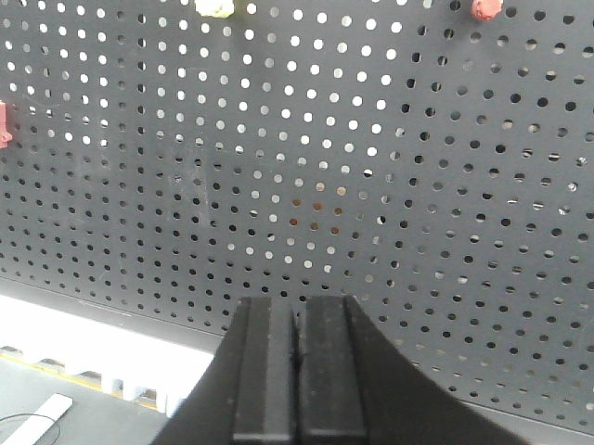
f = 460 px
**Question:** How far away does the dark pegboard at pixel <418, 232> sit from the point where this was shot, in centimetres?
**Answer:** about 33.1 cm

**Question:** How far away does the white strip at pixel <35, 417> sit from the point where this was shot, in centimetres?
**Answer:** about 128.1 cm

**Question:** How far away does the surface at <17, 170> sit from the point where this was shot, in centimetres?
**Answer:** about 39.6 cm

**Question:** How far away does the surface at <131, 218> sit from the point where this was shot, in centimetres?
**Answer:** about 38.6 cm

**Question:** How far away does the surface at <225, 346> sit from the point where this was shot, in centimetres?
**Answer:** about 9.2 cm

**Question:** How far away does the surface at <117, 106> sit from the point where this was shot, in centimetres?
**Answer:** about 35.5 cm

